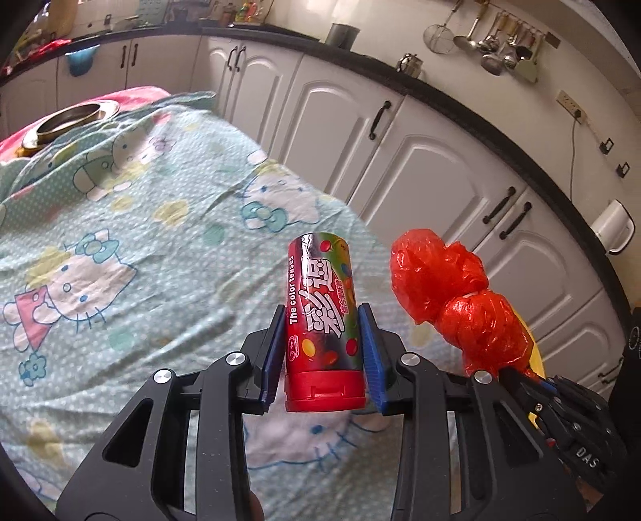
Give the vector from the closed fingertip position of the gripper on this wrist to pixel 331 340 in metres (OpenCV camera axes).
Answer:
(0.005, 0.000, -0.032)

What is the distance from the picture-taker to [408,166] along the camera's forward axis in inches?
24.48

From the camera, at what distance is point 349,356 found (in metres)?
0.096

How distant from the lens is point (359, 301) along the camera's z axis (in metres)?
0.193

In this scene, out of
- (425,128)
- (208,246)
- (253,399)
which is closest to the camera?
(253,399)

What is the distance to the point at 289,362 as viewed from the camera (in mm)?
98

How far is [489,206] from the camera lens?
518 mm

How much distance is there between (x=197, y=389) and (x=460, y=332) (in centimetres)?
12.9

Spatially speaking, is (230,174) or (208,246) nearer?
(208,246)

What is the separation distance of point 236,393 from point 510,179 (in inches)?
26.39

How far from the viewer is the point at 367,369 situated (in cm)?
8.9

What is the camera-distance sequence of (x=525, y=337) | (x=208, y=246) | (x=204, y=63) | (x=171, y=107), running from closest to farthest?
(x=525, y=337)
(x=208, y=246)
(x=171, y=107)
(x=204, y=63)

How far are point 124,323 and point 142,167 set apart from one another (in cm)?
17.1

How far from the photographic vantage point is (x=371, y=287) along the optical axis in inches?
8.17

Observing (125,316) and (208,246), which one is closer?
(125,316)

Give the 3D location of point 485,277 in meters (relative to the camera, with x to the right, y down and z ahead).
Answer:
(0.106, 0.014, 0.132)

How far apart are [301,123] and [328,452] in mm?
884

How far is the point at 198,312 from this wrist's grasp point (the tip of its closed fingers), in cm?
7.7

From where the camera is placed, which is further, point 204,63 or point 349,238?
point 204,63

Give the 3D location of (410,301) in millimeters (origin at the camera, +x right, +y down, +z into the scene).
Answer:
(54, 28, 138)

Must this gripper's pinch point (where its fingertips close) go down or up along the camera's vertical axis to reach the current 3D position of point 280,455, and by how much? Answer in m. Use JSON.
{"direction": "down", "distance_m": 0.074}

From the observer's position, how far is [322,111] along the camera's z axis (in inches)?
27.83

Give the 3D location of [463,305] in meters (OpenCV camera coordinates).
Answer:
(0.081, 0.028, 0.120)

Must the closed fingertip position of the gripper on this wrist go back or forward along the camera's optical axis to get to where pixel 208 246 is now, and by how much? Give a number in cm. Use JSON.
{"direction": "forward", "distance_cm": 4.3}

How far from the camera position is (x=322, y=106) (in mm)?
698

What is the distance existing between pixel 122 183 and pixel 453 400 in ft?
0.940

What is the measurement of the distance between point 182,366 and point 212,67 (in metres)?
1.392
